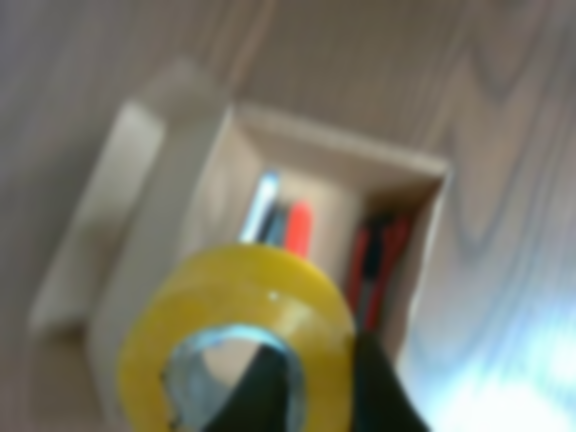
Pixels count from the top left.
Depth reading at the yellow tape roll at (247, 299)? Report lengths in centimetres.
approx. 8 centimetres

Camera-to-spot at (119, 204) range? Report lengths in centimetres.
approx. 35 centimetres

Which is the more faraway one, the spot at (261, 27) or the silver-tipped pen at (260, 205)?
the spot at (261, 27)

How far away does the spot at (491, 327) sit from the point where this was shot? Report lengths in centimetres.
approx. 29 centimetres

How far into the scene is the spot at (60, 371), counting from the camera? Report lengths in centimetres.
approx. 33 centimetres

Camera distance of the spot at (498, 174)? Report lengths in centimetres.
approx. 31 centimetres

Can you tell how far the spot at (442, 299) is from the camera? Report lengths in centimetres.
approx. 30 centimetres

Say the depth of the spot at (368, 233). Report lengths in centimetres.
approx. 31 centimetres

